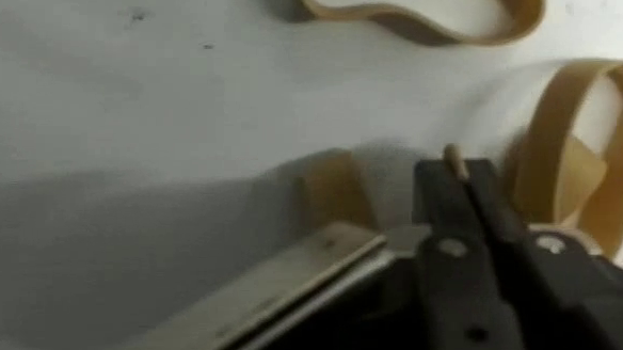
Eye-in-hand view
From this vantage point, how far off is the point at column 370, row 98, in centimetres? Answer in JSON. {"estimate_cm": 18.2}
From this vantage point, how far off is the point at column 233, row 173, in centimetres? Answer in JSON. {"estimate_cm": 18.8}
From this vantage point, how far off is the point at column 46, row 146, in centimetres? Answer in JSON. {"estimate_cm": 18.8}
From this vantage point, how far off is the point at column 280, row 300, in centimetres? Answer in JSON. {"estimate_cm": 11.1}
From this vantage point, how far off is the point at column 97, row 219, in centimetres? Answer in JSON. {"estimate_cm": 19.3}
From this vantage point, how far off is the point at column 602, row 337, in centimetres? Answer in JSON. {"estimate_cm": 9.7}
